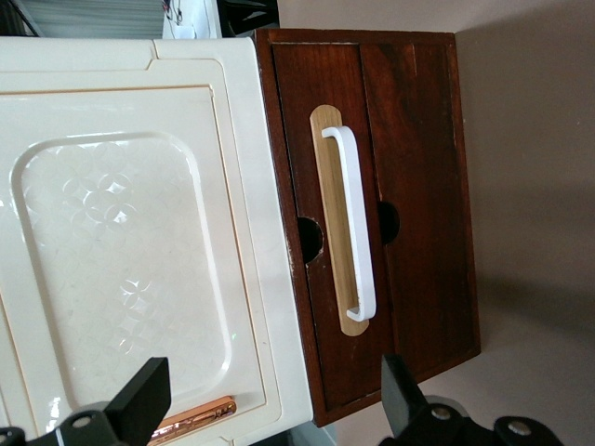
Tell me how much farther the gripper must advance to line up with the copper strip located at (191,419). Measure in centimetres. ~10.2 cm
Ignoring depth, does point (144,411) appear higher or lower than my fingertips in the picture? Lower
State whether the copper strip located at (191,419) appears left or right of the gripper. Left
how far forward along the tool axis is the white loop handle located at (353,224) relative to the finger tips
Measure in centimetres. ~13.3 cm
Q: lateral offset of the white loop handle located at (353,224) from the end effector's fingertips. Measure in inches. 2.2 in to the right
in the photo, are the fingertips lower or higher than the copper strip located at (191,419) Higher
